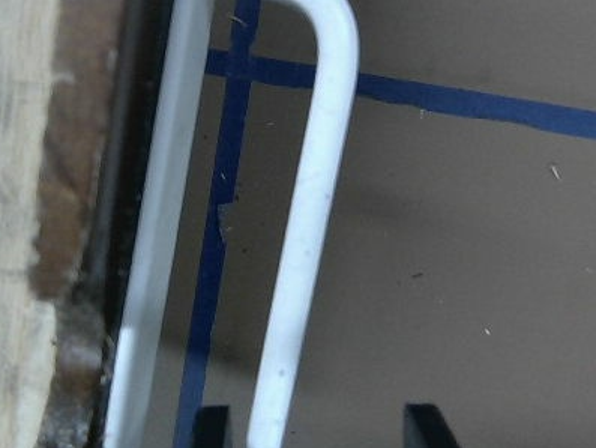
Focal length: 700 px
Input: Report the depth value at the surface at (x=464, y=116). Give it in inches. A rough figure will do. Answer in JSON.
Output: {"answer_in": 10}
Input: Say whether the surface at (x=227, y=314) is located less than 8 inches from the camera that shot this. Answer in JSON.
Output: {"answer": false}
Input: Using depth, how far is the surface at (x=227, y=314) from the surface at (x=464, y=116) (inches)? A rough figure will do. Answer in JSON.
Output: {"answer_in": 5}
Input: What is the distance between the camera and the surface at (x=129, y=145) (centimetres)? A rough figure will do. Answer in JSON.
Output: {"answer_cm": 10}
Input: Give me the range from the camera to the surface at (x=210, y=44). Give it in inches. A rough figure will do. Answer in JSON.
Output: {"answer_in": 10}
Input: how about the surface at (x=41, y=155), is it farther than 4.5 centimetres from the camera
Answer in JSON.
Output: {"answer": true}
